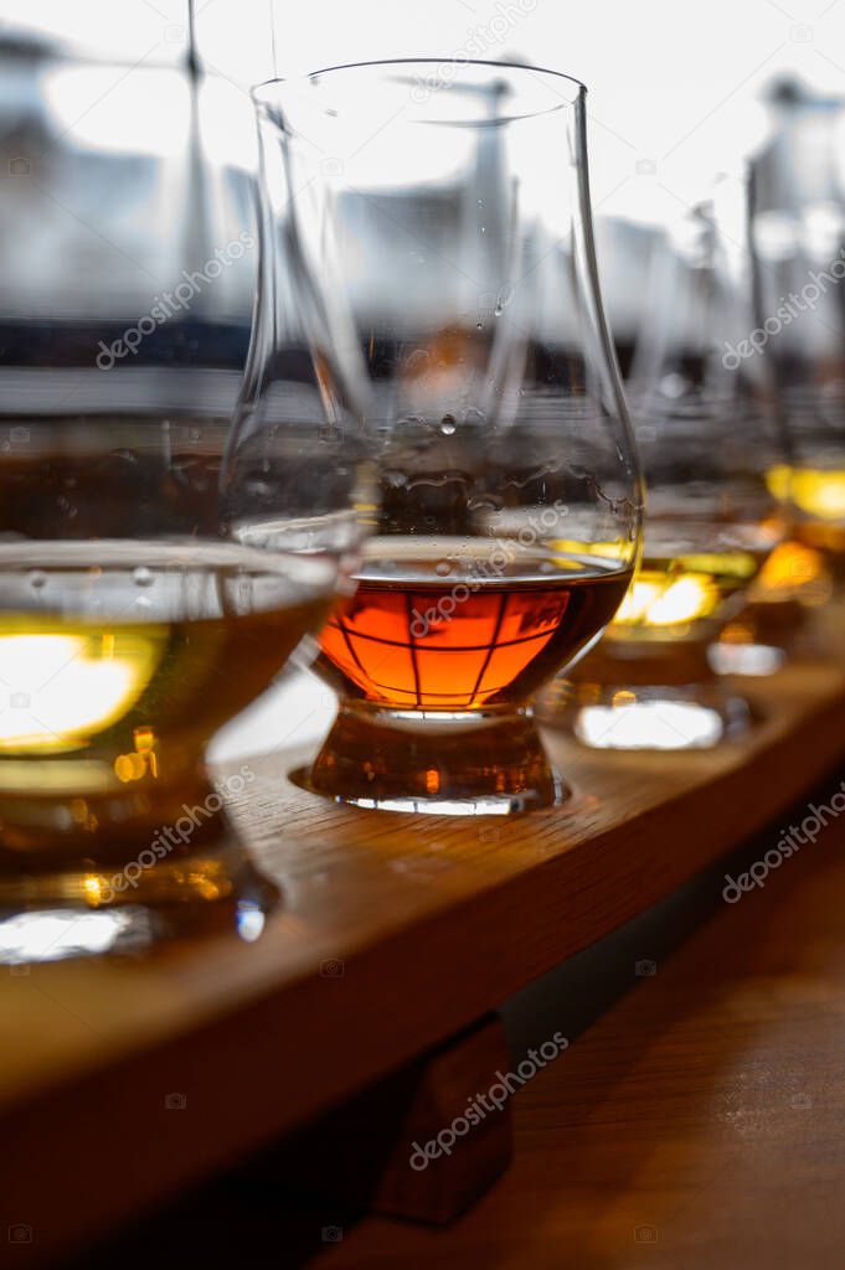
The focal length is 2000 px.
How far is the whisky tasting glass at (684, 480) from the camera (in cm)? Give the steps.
Opposite edges: (708, 208), (646, 751)
True size ≈ 10.5 cm
Apparent size = sqrt((708 - 646)^2 + (751 - 208)^2) = 547 px
Depth = focal length * true size / apparent size = 2000 * 10.5 / 547 = 38.4 cm
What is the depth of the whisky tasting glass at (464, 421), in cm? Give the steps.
Opposite edges: (435, 61), (478, 813)
True size ≈ 10.7 cm
Apparent size = sqrt((478 - 435)^2 + (813 - 61)^2) = 753 px
Depth = focal length * true size / apparent size = 2000 * 10.7 / 753 = 28.4 cm
